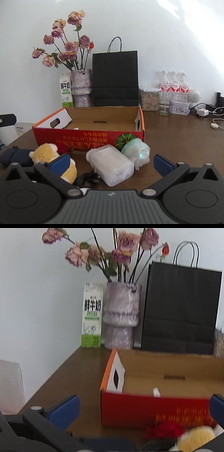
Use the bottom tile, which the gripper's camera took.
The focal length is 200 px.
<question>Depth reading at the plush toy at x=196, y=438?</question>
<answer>192 millimetres</answer>
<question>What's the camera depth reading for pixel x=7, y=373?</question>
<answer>970 millimetres</answer>
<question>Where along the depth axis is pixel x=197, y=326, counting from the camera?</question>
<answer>665 millimetres</answer>
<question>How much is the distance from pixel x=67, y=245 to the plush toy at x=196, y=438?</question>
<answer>824 millimetres</answer>
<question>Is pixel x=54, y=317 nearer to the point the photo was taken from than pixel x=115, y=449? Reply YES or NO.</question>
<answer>NO</answer>
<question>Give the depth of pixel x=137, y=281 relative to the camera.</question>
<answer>752 millimetres</answer>
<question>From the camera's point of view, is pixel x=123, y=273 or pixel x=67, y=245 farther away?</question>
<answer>Pixel x=67, y=245</answer>
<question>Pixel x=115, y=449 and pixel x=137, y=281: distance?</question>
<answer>639 millimetres</answer>
